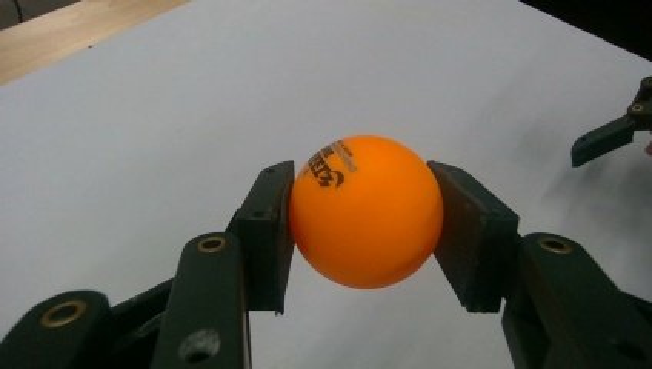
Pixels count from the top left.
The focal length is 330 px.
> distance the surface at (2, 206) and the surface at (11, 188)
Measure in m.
around 0.014m
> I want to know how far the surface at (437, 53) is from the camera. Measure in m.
around 0.337m
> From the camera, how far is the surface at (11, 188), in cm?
around 22.1cm
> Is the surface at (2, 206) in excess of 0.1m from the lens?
yep
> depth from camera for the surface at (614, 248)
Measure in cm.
around 24.0cm
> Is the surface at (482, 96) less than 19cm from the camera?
nope
